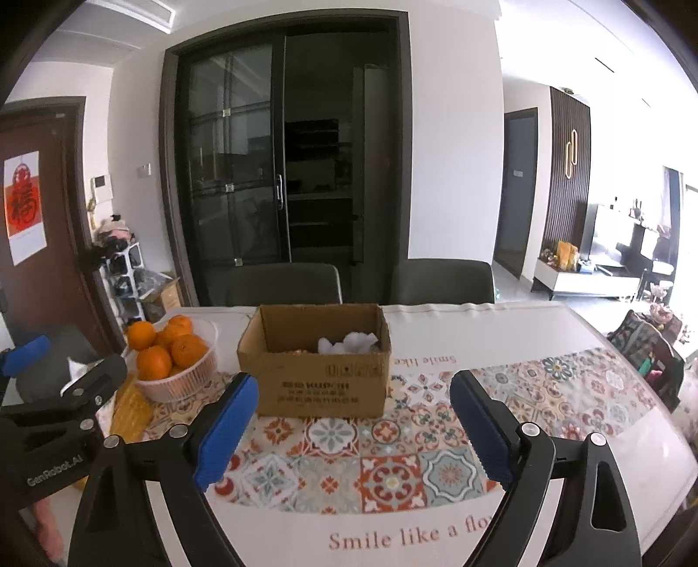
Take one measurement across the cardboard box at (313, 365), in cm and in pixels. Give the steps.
Actual span ~ 20.7 cm
Edge pixels: (313, 418), (314, 305)
Span in the image = sqrt((314 - 313)**2 + (418 - 305)**2) = 113 px
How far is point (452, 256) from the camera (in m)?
1.603
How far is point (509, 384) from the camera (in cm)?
49.1
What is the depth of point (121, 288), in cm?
139.2
